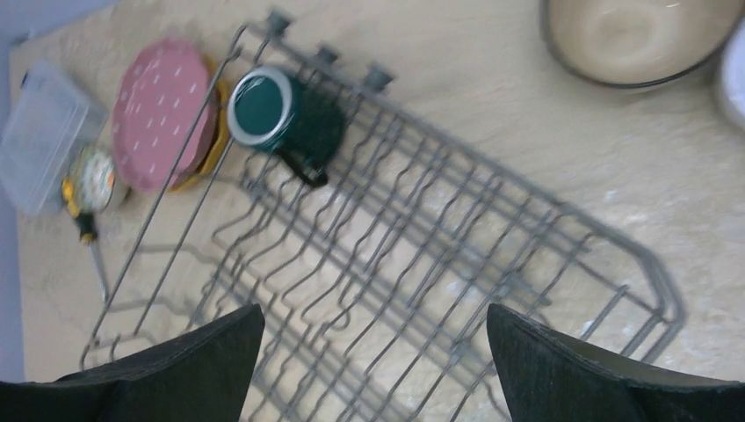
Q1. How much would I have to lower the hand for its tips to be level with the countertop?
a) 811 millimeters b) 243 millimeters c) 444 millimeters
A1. b

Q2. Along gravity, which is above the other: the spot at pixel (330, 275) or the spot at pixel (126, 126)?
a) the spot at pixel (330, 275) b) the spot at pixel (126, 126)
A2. b

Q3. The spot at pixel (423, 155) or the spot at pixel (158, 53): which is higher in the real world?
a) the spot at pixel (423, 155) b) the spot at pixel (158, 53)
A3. b

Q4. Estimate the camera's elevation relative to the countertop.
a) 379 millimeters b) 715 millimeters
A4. a

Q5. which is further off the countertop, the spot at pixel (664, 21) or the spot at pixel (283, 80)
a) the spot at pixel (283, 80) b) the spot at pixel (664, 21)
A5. a

